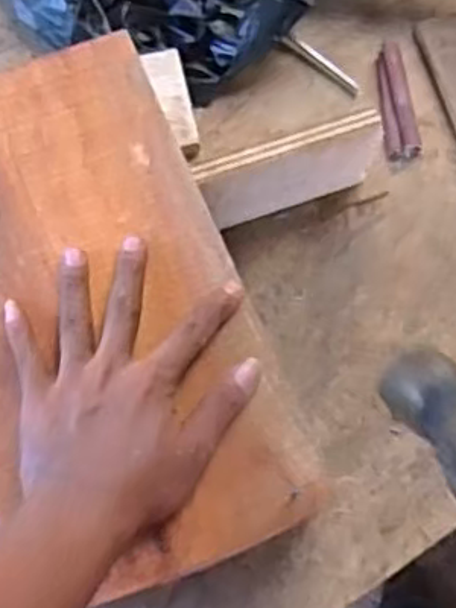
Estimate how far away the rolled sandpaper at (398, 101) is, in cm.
74.3
